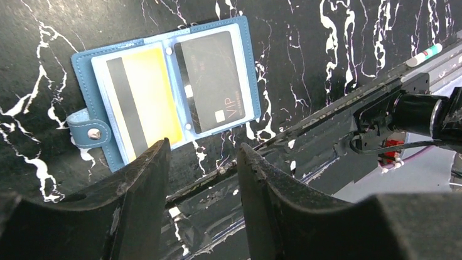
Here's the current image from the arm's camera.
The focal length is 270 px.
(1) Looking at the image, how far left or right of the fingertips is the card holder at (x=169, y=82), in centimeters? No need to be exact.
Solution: 3 cm to the left
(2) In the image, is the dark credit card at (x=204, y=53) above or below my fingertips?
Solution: above
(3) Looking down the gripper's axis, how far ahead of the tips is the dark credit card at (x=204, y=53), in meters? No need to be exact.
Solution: 0.11 m
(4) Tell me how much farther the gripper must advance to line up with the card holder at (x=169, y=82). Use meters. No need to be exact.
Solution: 0.09 m
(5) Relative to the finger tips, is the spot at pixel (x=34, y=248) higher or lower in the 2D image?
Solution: lower
